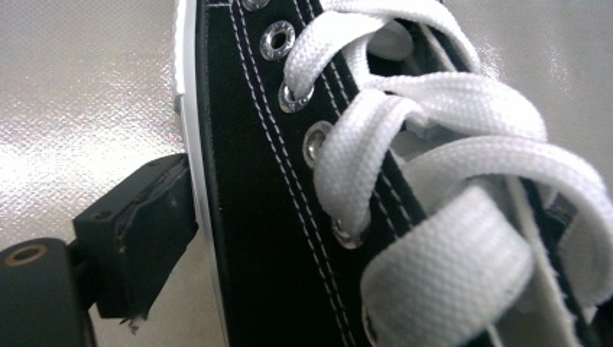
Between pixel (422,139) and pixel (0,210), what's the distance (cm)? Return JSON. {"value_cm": 25.2}
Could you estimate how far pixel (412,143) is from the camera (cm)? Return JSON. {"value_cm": 6.6}
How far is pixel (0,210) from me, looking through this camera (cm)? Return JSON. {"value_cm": 19.4}
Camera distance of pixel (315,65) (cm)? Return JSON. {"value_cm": 6.9}
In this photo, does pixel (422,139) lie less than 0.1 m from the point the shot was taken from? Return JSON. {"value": true}
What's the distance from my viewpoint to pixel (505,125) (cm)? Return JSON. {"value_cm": 6.0}
